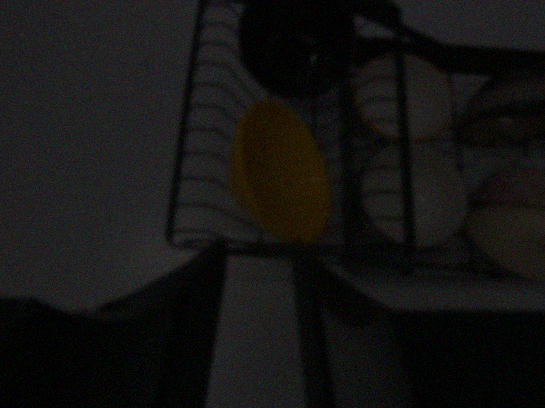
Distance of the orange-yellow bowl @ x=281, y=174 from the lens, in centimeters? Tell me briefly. The distance from the camera to the orange-yellow bowl @ x=281, y=174 is 30.3 cm.
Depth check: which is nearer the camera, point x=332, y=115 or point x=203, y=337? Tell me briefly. Between point x=332, y=115 and point x=203, y=337, the one that comes first in depth is point x=203, y=337.
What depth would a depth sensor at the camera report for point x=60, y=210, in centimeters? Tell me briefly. The distance between the lens and point x=60, y=210 is 39.9 cm.
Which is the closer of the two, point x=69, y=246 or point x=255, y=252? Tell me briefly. Checking point x=69, y=246 against point x=255, y=252, the one with less depth is point x=255, y=252.
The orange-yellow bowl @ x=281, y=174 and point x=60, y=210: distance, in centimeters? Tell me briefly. The Euclidean distance from the orange-yellow bowl @ x=281, y=174 to point x=60, y=210 measures 28.2 cm.
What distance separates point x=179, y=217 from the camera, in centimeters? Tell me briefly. Point x=179, y=217 appears at a camera distance of 40.5 cm.
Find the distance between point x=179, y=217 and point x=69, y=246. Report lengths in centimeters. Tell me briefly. The segment joining point x=179, y=217 and point x=69, y=246 has a length of 13.2 cm.
